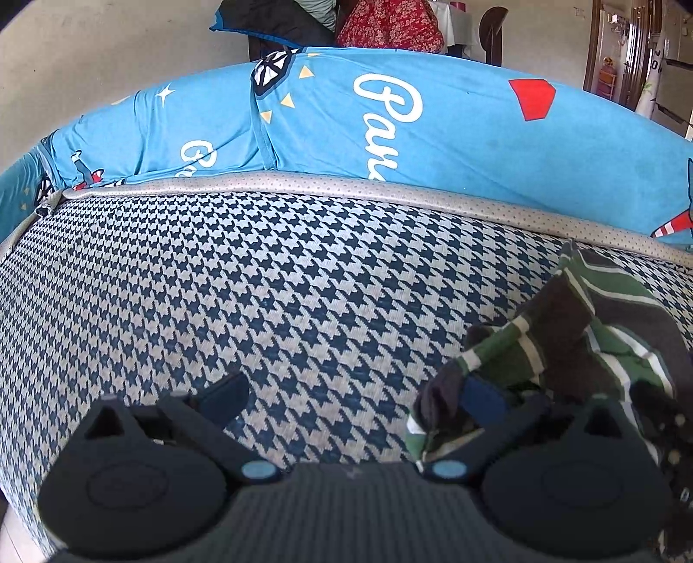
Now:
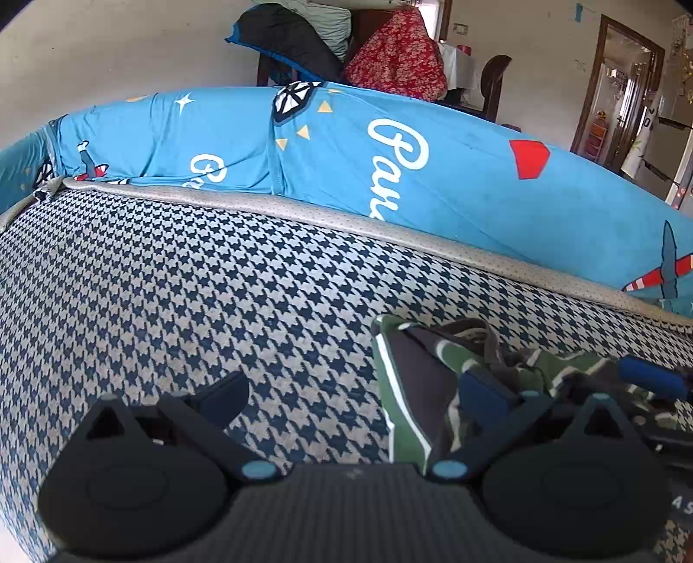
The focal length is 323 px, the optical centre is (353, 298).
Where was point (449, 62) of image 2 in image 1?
[443, 19]
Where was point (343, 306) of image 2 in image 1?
[343, 277]
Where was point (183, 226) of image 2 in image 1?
[177, 216]
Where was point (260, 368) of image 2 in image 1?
[256, 354]
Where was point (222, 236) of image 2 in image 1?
[216, 220]
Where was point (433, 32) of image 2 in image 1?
out of view
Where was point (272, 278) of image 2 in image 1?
[266, 256]
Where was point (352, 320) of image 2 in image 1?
[353, 291]
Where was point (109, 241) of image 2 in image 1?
[108, 243]
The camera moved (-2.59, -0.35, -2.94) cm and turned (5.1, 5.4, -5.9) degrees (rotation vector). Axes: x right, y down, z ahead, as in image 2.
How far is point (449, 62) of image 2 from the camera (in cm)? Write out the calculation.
Same point in image 1: (443, 19)
Lens distortion: too large to triangulate
Depth by eye ≈ 123.4 cm
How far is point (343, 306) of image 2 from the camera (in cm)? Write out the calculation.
Same point in image 1: (343, 277)
Lens distortion: small
With the camera's turn undone = (343, 277) rotated by (-5.1, -5.4, 5.9) degrees = (313, 303)
Disparity in x = 313 − 343 = -30 px
Pixels from centre = 313 − 353 = -40 px
Depth = (focal length × move right − pixels from centre × move ahead) / disparity = (323 × (-2.59) − (-40) × (-2.94)) / (-30) = (-836.57 − 117.6) / (-30) = -954.17 / (-30) = 31.8 cm
